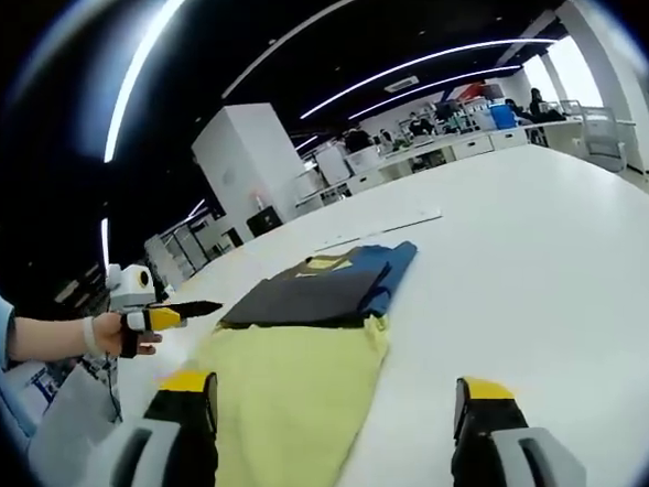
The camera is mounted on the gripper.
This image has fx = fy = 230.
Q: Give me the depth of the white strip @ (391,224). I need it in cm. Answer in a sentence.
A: The camera sees the white strip @ (391,224) at a depth of 46 centimeters.
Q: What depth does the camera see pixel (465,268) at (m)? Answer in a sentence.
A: In this image, the depth of pixel (465,268) is roughly 0.22 meters.
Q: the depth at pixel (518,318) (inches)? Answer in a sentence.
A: The distance between the lens and pixel (518,318) is 5 inches.
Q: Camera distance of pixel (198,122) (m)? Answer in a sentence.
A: In camera coordinates, pixel (198,122) has a depth of 2.76 meters.
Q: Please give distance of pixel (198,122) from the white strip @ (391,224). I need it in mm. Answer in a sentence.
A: Taking depth into account, pixel (198,122) and the white strip @ (391,224) are 3533 millimeters apart.
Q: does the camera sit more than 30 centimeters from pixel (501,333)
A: No.
